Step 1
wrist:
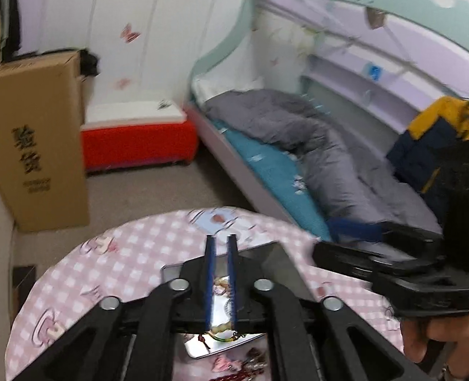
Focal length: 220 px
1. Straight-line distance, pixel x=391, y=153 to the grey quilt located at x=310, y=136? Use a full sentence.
The real-world distance between pixel x=391, y=153 and the grey quilt located at x=310, y=136 is approximately 635 mm.
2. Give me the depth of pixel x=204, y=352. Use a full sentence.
Seen from the camera, pixel x=204, y=352 lies at a depth of 144 mm.
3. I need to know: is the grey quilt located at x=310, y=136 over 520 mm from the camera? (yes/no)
Yes.
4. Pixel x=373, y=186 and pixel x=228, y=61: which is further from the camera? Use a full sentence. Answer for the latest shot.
Comparing pixel x=373, y=186 with pixel x=228, y=61, the object at greater depth is pixel x=228, y=61.
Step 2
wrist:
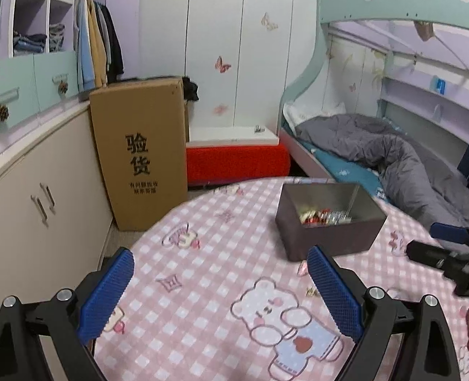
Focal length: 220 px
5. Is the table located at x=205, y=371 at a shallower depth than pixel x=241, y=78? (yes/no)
Yes.
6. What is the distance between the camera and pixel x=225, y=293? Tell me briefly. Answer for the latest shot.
The camera's distance to pixel x=225, y=293 comes out to 236 mm.
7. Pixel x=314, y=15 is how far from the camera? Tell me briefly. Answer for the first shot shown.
Pixel x=314, y=15 has a depth from the camera of 1452 mm.
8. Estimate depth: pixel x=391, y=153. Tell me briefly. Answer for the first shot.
Looking through the camera, pixel x=391, y=153 is about 1181 mm away.
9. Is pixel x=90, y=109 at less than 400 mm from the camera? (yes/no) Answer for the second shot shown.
No.
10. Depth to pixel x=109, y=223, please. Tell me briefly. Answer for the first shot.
The scene depth at pixel x=109, y=223 is 1054 mm.
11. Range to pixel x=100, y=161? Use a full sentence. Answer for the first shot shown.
Relative to the camera, pixel x=100, y=161 sits at a depth of 1168 mm.
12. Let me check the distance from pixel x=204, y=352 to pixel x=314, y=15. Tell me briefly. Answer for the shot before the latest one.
Going straight from pixel x=204, y=352 to pixel x=314, y=15 covers 2265 mm.
